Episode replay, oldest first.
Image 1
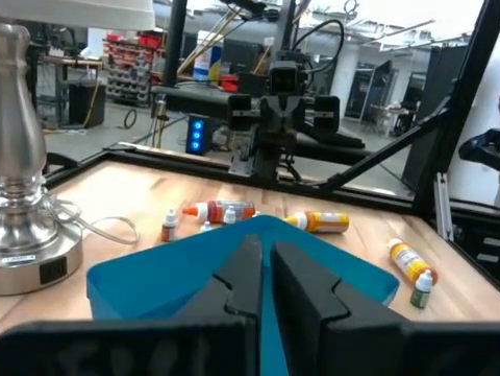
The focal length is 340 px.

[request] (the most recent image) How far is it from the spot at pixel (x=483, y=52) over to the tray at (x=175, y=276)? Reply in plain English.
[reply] roughly 70.6 centimetres
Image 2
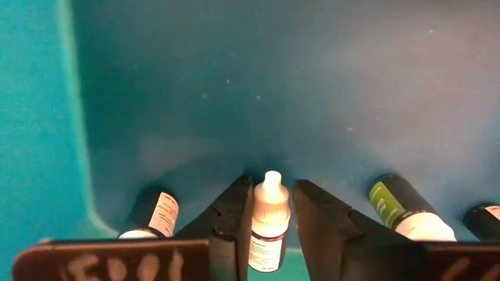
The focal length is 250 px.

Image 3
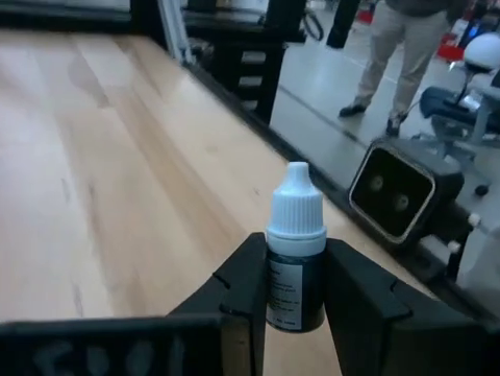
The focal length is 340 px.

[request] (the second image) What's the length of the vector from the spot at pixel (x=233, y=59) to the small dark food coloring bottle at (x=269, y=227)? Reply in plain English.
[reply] Straight line: 6.5 centimetres.
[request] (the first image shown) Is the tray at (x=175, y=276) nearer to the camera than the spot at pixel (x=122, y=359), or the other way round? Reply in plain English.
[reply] The spot at pixel (x=122, y=359), by the look of it.
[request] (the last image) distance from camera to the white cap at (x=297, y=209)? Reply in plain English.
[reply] Estimated at 9.1 centimetres.
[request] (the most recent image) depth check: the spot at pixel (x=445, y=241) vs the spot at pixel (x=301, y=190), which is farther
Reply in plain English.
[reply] That would be the spot at pixel (x=445, y=241).
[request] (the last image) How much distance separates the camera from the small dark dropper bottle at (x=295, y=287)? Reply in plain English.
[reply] Maybe 9.1 centimetres.
